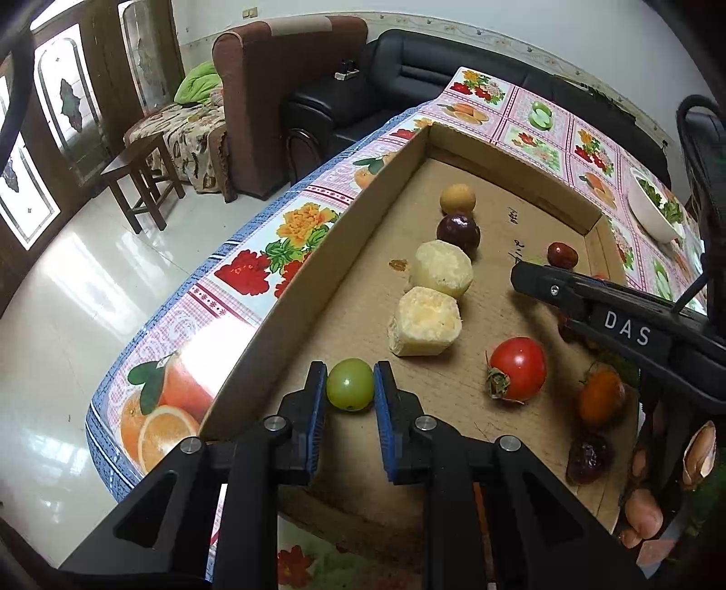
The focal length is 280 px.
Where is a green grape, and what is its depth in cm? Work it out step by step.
Pixel: (350, 385)
Edges: (350, 357), (350, 412)
Apparent size = 412 - 357 = 55 px
Real size ~ 2.4 cm
Distance = focal length * real size / apparent size = 280 * 2.4 / 55 = 12.2 cm
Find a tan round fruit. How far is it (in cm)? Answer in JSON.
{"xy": [457, 198], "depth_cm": 18.2}
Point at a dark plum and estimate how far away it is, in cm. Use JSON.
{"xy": [458, 229], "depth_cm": 16.2}
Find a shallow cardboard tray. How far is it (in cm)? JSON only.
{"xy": [318, 254], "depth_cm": 13.1}
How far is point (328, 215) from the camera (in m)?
0.20
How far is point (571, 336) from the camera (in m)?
0.15
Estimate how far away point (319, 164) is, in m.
1.22
